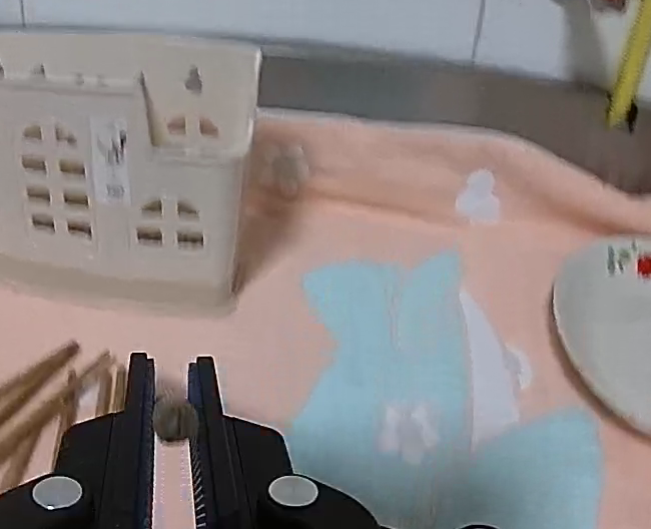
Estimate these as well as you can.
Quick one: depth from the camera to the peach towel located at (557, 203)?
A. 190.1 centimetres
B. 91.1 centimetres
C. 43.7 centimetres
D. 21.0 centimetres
C
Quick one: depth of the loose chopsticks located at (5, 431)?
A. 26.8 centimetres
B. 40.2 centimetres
A
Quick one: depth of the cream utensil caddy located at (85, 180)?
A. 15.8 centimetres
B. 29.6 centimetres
B
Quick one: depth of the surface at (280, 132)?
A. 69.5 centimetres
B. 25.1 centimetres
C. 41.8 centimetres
C
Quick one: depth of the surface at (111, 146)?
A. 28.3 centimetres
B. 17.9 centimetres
A
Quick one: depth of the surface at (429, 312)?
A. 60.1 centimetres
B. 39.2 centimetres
B
